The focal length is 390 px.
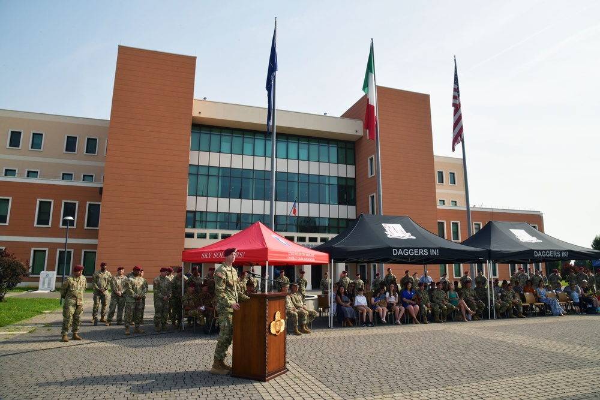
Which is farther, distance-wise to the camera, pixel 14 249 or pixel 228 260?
pixel 14 249

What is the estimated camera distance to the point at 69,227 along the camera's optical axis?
32594 millimetres

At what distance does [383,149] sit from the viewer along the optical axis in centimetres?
3672

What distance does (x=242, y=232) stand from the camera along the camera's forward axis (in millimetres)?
12070

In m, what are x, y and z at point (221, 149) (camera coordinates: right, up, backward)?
(-7.12, 4.59, -35.38)

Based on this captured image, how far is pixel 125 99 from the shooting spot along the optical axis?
104 feet

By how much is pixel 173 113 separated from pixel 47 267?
16.1 metres

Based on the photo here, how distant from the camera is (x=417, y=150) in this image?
38.2 meters

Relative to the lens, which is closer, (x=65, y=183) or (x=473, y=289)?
(x=473, y=289)

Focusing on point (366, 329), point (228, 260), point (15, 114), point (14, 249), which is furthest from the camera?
point (15, 114)

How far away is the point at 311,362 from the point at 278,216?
93.8ft

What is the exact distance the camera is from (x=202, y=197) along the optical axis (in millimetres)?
34125

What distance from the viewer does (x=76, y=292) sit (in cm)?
956

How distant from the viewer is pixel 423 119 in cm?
3909

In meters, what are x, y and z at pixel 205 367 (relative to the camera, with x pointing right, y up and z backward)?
(-1.65, -2.92, -6.79)

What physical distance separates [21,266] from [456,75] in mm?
24267

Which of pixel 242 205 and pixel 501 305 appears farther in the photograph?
pixel 242 205

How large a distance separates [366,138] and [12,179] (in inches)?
1205

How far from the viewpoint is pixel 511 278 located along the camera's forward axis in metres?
19.7

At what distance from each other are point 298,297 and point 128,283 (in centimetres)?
487

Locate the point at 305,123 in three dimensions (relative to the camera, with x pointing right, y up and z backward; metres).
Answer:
(0.54, 7.17, -36.59)

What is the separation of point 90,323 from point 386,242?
10.1m

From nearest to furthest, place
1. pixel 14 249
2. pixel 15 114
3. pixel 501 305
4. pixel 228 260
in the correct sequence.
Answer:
pixel 228 260 < pixel 501 305 < pixel 14 249 < pixel 15 114
